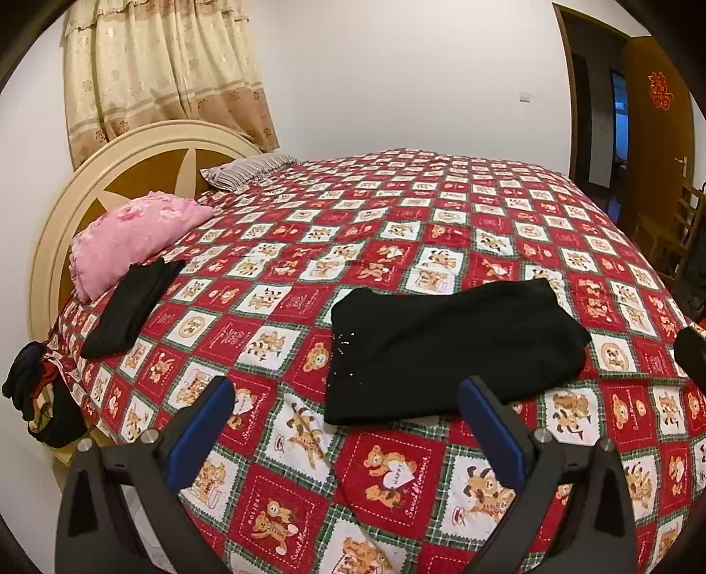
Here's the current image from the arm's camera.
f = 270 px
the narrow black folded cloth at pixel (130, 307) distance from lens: 44.0 centimeters.
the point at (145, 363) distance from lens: 35.9 centimeters.
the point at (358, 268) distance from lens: 46.3 centimeters.
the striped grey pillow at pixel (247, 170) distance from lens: 134.3 centimeters.
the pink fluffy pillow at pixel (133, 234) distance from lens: 68.1 centimeters.
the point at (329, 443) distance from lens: 23.4 centimeters.
